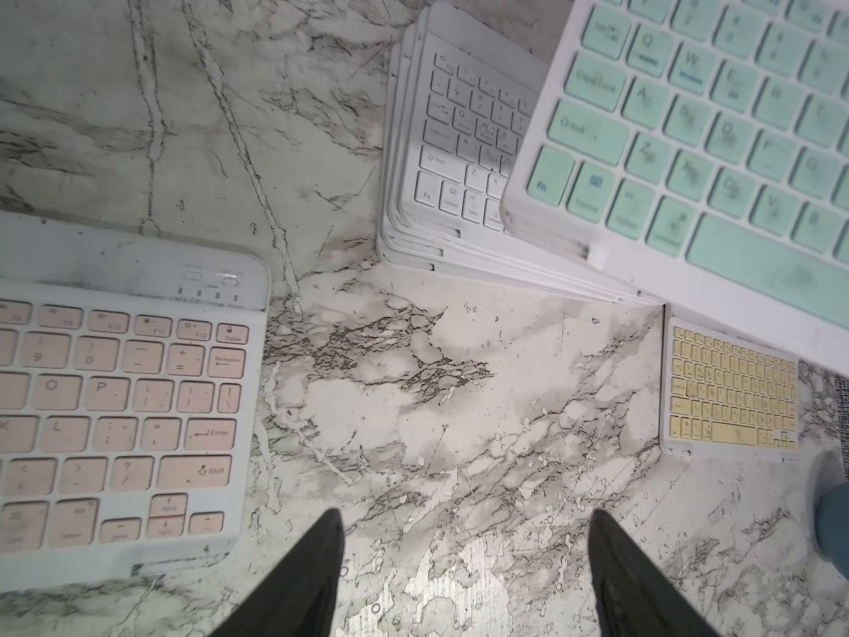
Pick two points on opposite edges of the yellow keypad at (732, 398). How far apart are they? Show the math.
Physical size ≈ 10.3 cm
Opposite edges: (728, 443), (739, 344)
Size in pixels = sqrt((739 - 728)^2 + (443 - 344)^2) = 100 px
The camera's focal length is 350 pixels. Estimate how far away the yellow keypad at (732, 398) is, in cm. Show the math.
Distance = focal length * physical size / size in pixels = 350 * 10.3 / 100 = 36.1 cm
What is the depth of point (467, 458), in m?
0.24
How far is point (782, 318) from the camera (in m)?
0.13
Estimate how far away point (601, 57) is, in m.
0.13
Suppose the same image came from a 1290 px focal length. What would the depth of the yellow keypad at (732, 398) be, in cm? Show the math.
Distance = focal length * physical size / size in pixels = 1290 * 10.3 / 100 = 132.9 cm
